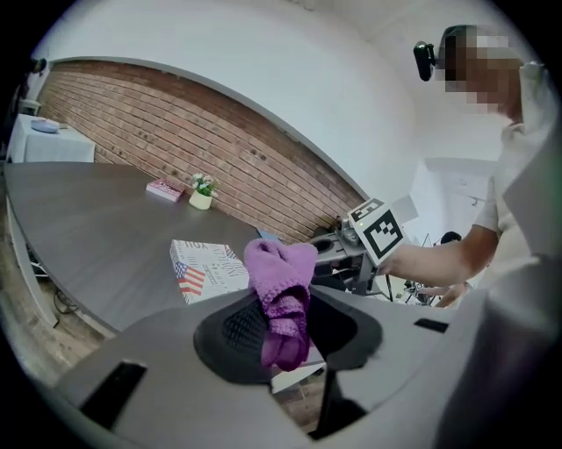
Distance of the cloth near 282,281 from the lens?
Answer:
I'd estimate 3.5 in.
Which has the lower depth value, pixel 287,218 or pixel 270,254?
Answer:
Pixel 270,254 is closest.
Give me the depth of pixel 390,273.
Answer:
Its depth is about 7.9 in.
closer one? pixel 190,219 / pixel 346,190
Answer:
Pixel 190,219, by the look of it.
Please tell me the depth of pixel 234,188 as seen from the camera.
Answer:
32.0 in.
